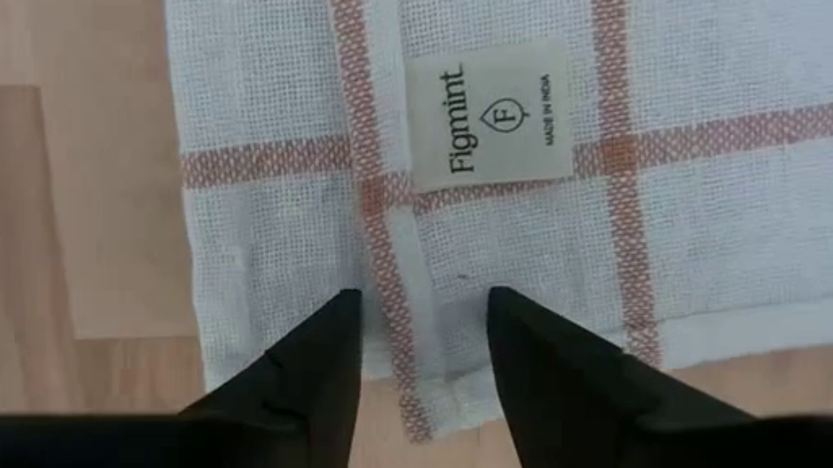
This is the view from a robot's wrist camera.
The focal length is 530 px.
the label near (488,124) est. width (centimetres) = 3.2
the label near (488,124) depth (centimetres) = 10.6
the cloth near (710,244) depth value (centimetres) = 11.2
